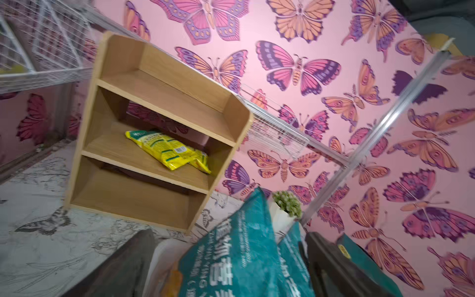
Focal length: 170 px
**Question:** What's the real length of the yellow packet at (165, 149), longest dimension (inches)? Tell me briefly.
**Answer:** close to 6 inches

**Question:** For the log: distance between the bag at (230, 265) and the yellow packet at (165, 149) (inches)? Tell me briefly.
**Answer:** Roughly 12 inches.

